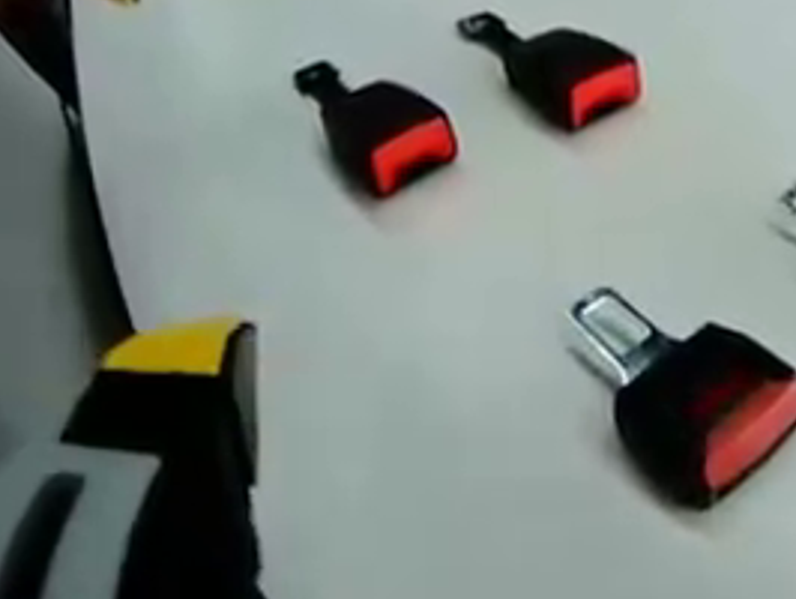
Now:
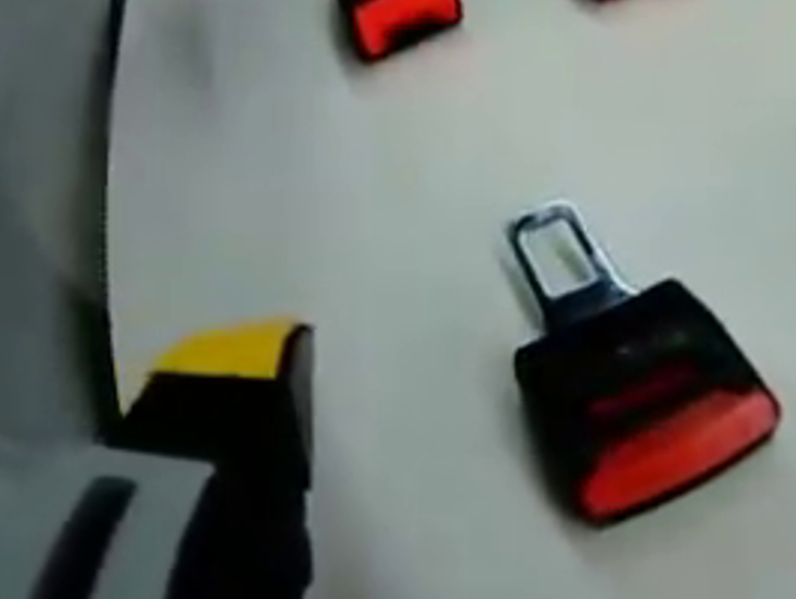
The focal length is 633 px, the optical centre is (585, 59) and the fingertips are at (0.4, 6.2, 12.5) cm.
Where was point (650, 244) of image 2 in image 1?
[673, 307]
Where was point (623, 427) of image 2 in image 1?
[713, 423]
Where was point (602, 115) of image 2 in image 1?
[601, 221]
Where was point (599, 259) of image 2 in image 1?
[648, 319]
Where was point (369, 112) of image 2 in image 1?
[399, 239]
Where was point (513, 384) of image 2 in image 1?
[609, 421]
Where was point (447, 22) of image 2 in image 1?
[444, 159]
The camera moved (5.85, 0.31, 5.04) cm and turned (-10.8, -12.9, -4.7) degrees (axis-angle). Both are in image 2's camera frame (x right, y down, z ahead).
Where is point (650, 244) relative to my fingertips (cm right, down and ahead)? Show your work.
Same point in image 1: (673, 307)
Lens distortion: large, but it mostly cancels out here
Corrected for the turn = (673, 307) rotated by (10.8, 12.9, 4.7) degrees = (800, 199)
Shift in x = 800 - 650 = 150 px
Pixels from centre = 800 - 585 = 215 px
Depth = (focal length × move right - pixels from centre × move ahead) / shift = (633 × 5.85 - 215 × 5.04) / 150 = (3703.05 - 1083.6) / 150 = 2619.45 / 150 = 17.5 cm
Right of the camera ≈ 1.9 cm
Down from the camera ≈ 5.3 cm
From the fingertips = (right, down, depth) - fingertips = (1.9, 5.3, 17.5) - (0.4, 6.2, 12.5) = (1.5, -0.9, 5.0) cm
Would the fingertips close on that exact spot? no
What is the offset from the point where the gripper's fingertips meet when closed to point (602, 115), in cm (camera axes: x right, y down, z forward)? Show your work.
Same point in image 1: (601, 221)
Lens distortion: small
Corrected for the turn = (601, 221) rotated by (10.8, 12.9, 4.7) degrees = (736, 107)
Shift in x = 736 - 602 = 134 px
Pixels from centre = 736 - 585 = 151 px
Depth = (focal length × move right - pixels from centre × move ahead) / shift = (633 × 5.85 - 151 × 5.04) / 134 = (3703.05 - 761.04) / 134 = 2942.01 / 134 = 22.0 cm
Right of the camera = (x - centre x) × depth / focal length = (602 - 585) × 22.0 / 633 = 0.6 cm
Down from the camera = (y - centre y) × depth / focal length = (115 - 59) × 22.0 / 633 = 1.9 cm
From the fingertips = (right, down, depth) - fingertips = (0.6, 1.9, 22.0) - (0.4, 6.2, 12.5) = (0.2, -4.3, 9.5) cm
Would the fingertips close on that exact spot? no
